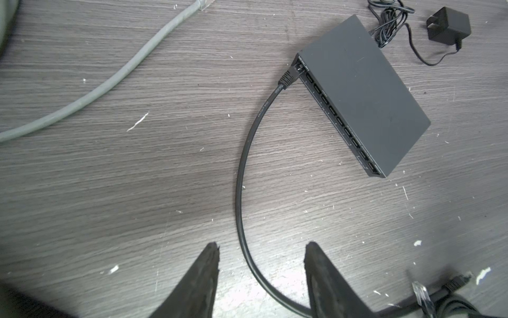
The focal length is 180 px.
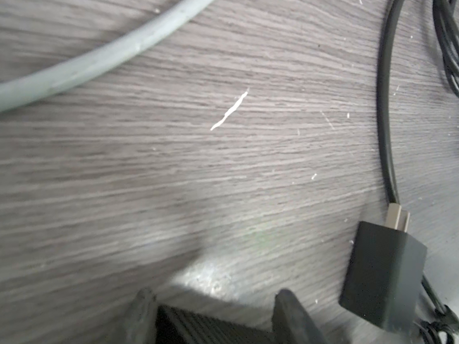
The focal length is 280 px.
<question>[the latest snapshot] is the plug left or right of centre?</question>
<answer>right</answer>
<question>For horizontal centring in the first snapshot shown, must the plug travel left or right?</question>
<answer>left</answer>
